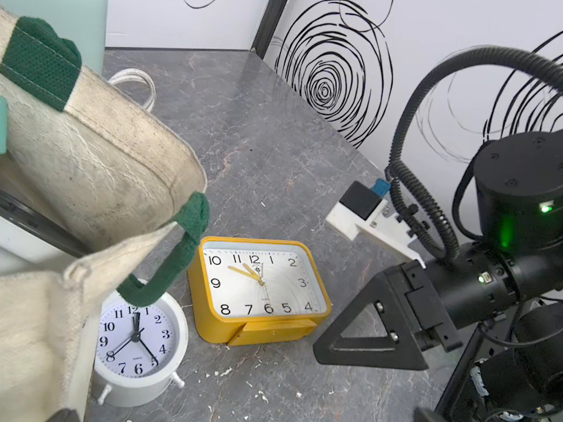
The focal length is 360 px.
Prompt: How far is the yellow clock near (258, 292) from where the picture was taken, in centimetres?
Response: 38.5 centimetres

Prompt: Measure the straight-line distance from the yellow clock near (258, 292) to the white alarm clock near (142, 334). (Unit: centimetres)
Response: 13.2 centimetres

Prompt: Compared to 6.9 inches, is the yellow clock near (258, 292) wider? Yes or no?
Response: no

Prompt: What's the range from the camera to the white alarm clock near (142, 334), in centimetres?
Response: 30.4 centimetres

